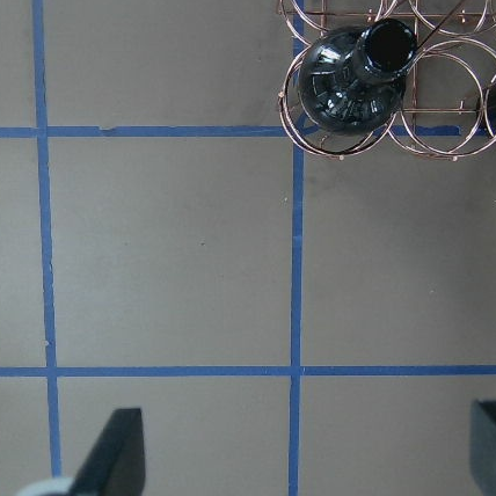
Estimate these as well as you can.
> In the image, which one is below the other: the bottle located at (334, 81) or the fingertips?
The fingertips
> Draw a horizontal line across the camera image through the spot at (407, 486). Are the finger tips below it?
No
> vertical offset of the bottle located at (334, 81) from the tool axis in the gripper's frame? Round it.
Up by 13 centimetres
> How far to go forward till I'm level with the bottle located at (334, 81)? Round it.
Approx. 19 centimetres
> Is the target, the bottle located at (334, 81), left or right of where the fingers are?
Right
